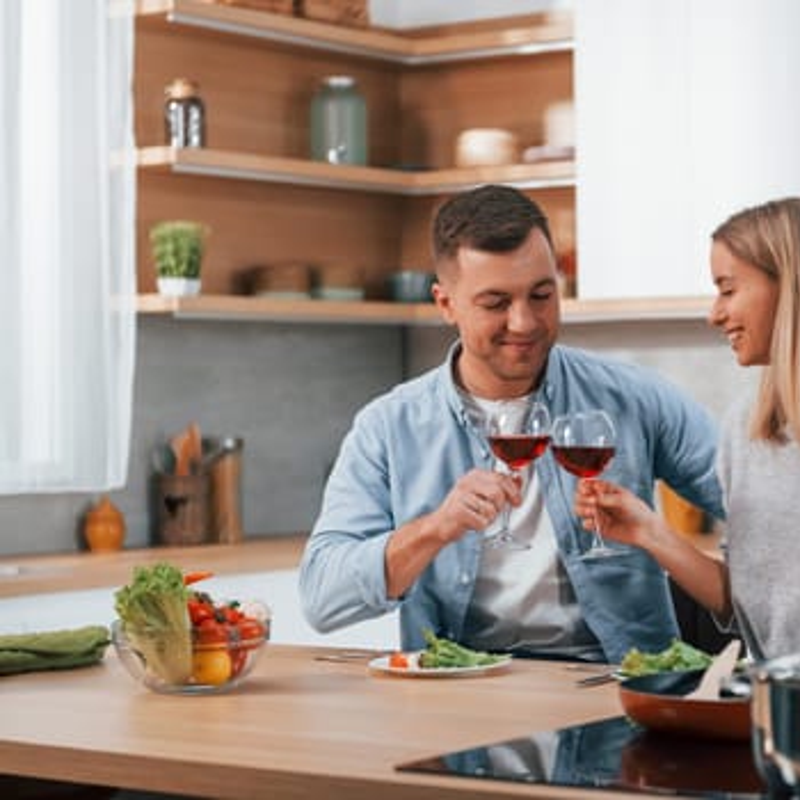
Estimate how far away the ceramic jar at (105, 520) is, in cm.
523.8
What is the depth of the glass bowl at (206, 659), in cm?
273.6
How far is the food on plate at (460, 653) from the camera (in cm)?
286.7
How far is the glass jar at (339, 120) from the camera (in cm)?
579.3
